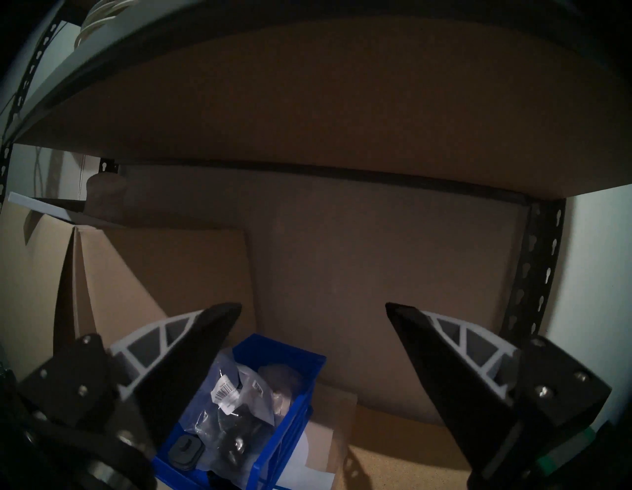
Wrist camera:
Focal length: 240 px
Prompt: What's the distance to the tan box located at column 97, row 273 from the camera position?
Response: It's 17.5 cm away.

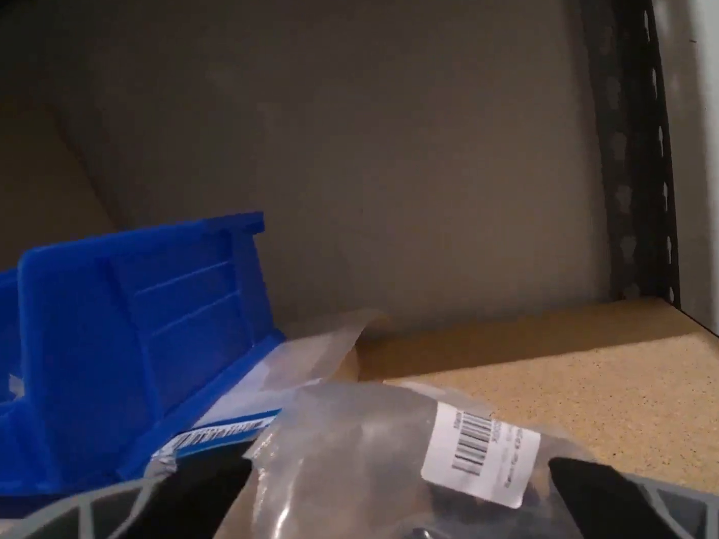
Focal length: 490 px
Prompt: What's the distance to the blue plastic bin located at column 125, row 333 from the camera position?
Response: It's 16.6 cm away.

